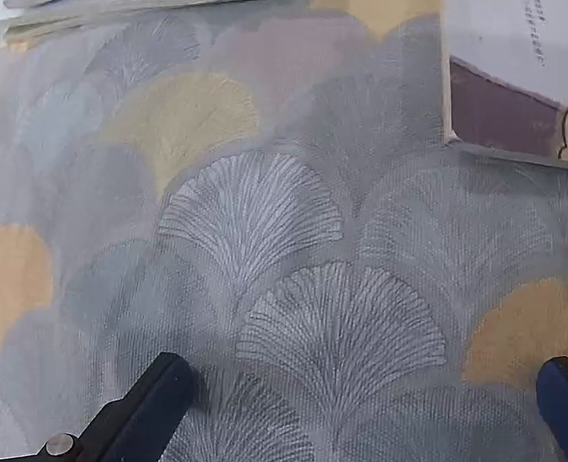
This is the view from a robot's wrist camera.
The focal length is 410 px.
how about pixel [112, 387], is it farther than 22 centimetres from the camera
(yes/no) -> No.
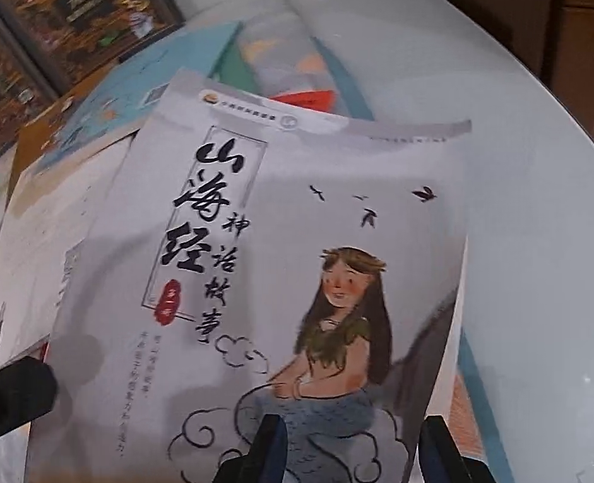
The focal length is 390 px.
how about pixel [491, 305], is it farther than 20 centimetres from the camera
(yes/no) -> No.
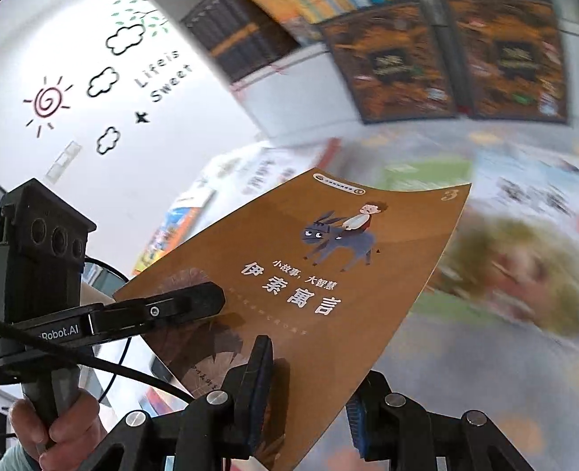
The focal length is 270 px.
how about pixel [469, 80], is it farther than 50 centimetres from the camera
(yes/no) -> No.
